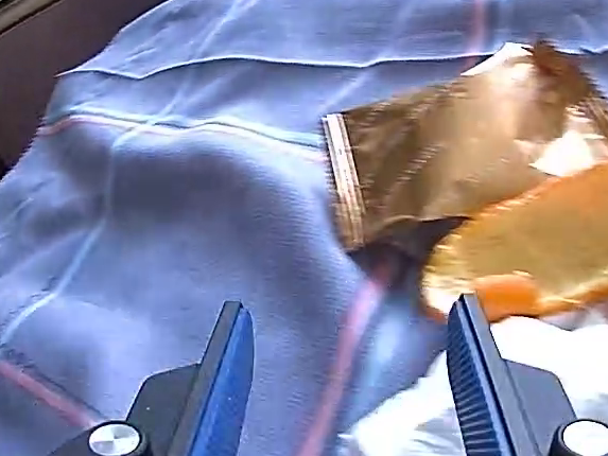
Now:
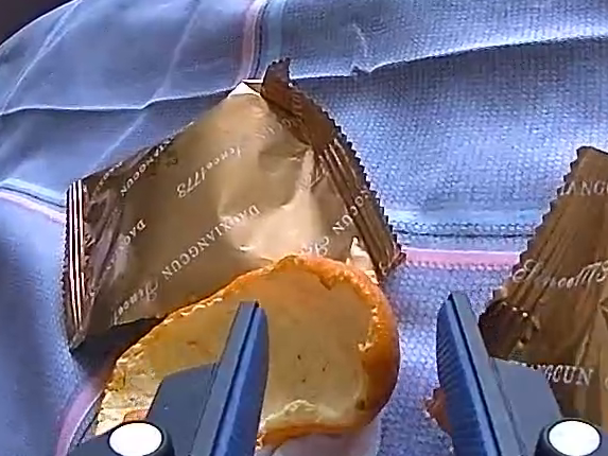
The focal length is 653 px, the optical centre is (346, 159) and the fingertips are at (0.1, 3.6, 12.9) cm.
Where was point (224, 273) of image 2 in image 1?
[525, 180]
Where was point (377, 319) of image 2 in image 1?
out of view
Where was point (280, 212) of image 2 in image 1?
[556, 143]
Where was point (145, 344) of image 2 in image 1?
[460, 234]
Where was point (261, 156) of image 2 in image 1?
[537, 101]
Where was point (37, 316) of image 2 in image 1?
[296, 228]
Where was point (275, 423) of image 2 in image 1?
[590, 288]
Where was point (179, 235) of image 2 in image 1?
[480, 153]
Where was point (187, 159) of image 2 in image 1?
[479, 96]
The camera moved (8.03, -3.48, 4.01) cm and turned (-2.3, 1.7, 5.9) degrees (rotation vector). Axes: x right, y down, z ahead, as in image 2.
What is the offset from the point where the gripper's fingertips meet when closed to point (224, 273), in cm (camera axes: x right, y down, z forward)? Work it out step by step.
In image 1: (525, 180)
Lens distortion: small
With the camera's turn undone = (525, 180) rotated by (2.3, -1.7, -5.9) degrees = (504, 136)
Parallax in x = 504 - 224 = 280 px
Pixels from centre = 504 - 346 = 158 px
Depth = (focal length * move right - pixels from centre * move ahead) / parallax = (653 * 8.03 - 158 * 4.01) / 280 = (5243.59 - 633.58) / 280 = 4610.01 / 280 = 16.5 cm
Right of the camera = (x - centre x) * depth / focal length = (224 - 346) * 16.5 / 653 = -3.1 cm
Down from the camera = (y - centre y) * depth / focal length = (273 - 159) * 16.5 / 653 = 2.9 cm
Offset = (right, down, depth) - fingertips = (-3.1, 2.9, 16.5) - (0.1, 3.6, 12.9) = (-3.2, -0.7, 3.6) cm
Between the fingers? no
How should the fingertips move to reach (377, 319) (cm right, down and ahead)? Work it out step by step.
In image 1: out of view, so can't triangulate
Depth by eye ~ 11.3 cm
Right of the camera = (x - centre x) * depth / focal length = (377 - 346) * 11.3 / 653 = 0.5 cm
Down from the camera = (y - centre y) * depth / focal length = (319 - 159) * 11.3 / 653 = 2.8 cm
Offset = (right, down, depth) - fingertips = (0.5, 2.8, 11.3) - (0.1, 3.6, 12.9) = (0.4, -0.8, -1.6) cm
Between the fingers? maybe
